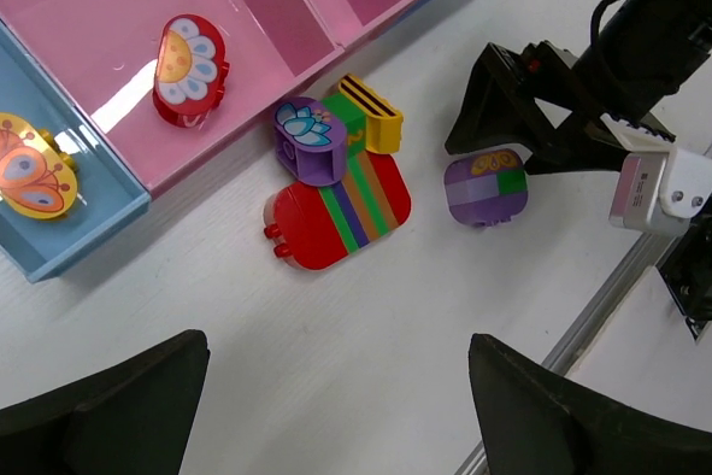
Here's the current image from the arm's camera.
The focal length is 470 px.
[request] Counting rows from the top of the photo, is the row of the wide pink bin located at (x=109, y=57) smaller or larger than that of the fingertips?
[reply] The row number is smaller for the wide pink bin located at (x=109, y=57).
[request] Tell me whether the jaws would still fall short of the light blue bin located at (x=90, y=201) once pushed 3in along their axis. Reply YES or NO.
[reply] YES
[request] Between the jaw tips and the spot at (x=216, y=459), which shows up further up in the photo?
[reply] In the photo, the jaw tips appear further up.
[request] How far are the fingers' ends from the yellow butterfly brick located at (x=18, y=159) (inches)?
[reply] Something like 9in.
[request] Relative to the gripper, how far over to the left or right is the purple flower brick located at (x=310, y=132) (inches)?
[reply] It's 1in left.
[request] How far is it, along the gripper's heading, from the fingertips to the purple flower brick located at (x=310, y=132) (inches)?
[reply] About 8in along the axis.
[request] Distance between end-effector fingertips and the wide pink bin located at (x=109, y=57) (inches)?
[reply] roughly 11in
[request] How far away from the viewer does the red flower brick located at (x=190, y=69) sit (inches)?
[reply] Somewhere near 12in.
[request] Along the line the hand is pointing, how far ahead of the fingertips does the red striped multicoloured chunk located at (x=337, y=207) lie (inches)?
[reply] 7in along the approach axis.
